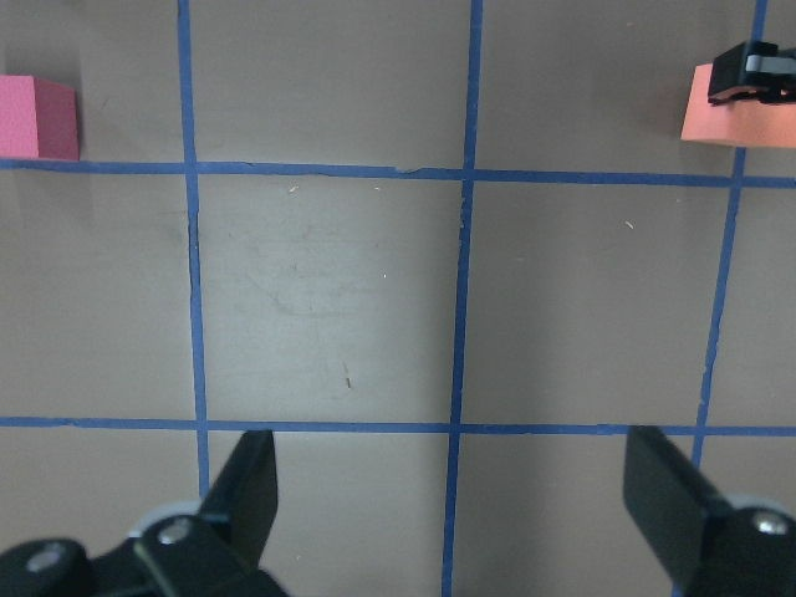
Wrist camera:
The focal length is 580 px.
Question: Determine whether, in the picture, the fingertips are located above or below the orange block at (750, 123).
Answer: below

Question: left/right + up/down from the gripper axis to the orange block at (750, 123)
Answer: 9.5 in to the right, then 4.3 in up

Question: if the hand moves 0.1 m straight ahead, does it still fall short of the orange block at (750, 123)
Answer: yep

